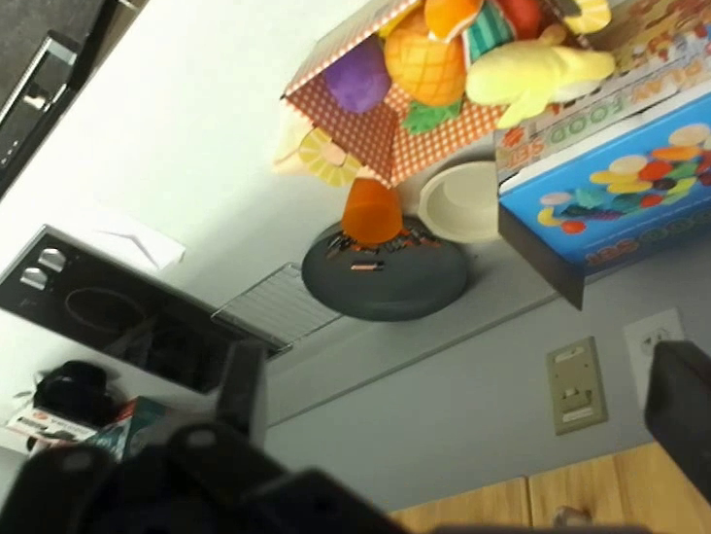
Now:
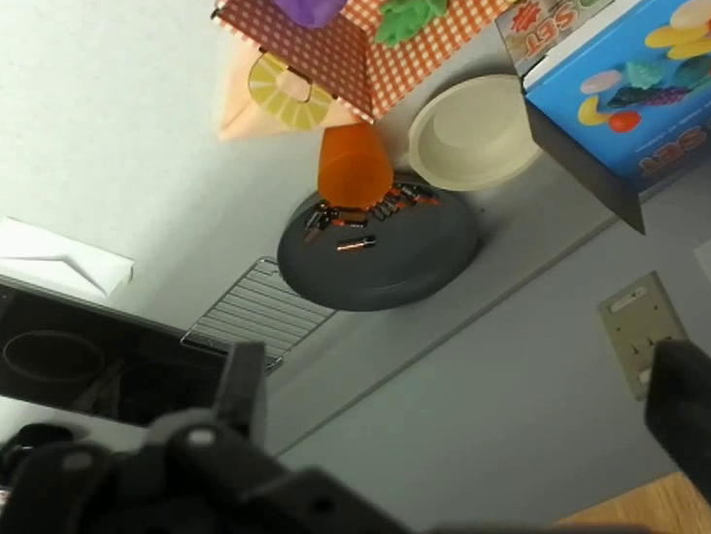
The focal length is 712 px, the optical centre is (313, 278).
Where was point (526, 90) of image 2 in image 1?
[501, 195]
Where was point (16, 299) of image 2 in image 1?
[87, 260]
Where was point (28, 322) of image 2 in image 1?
[91, 280]
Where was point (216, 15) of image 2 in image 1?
[284, 97]
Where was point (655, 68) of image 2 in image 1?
[597, 196]
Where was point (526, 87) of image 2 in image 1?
[501, 192]
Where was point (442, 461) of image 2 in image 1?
[405, 454]
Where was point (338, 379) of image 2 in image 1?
[336, 371]
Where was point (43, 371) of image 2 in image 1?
[94, 319]
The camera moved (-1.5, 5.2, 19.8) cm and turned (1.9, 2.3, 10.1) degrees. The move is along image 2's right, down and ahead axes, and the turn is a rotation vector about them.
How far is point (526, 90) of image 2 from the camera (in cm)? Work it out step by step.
In image 1: (501, 195)
Lens distortion: small
Corrected for the turn = (501, 195) rotated by (-1.9, -2.3, -10.1) degrees = (455, 191)
Shift in y = 191 − 90 = 101 px
Pixels from centre = 191 − 278 = -87 px
Depth = (focal length × move down − pixels from centre × move ahead) / shift = (712 × 5.2 − (-87) × 19.8) / 101 = (3702.4 − (-1722.6)) / 101 = 5425 / 101 = 53.7 cm
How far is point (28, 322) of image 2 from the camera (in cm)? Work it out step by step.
In image 1: (91, 280)
Lens distortion: small
Corrected for the turn = (91, 280) rotated by (-1.9, -2.3, -10.1) degrees = (65, 346)
Shift in x = 65 − 28 = 37 px
Pixels from centre = 65 − 313 = -248 px
Depth = (focal length × move right − pixels from centre × move ahead) / shift = (712 × (-1.5) − (-248) × 19.8) / 37 = (-1068 − (-4910.4)) / 37 = 3842.4 / 37 = 103.8 cm
